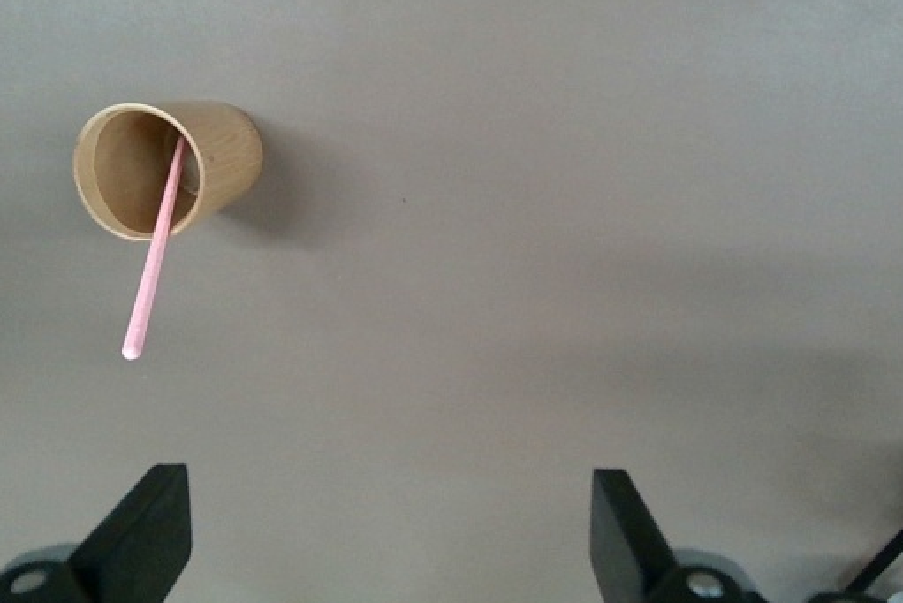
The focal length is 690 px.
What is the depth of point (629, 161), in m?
0.524
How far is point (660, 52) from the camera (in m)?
0.506
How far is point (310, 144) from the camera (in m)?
0.523
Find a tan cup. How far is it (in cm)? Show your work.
Location: (126, 145)
Edges: (74, 173), (260, 168)
Size in pixels = √((260 − 74)² + (173 − 168)²) = 186 px
Physical size ≈ 12.9 cm
Depth = focal length × physical size ÷ size in pixels = 690 × 12.9 ÷ 186 = 47.9 cm
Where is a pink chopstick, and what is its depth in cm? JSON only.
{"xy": [142, 312], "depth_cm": 36.0}
